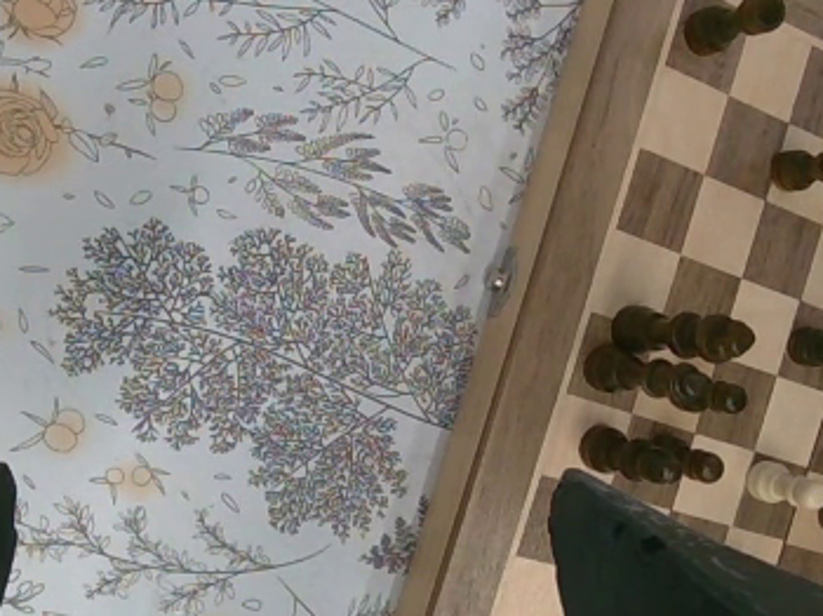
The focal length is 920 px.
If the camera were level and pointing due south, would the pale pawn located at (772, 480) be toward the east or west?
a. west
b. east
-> a. west
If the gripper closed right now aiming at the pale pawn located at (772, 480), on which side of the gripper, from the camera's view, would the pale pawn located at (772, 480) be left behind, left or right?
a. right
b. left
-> a. right
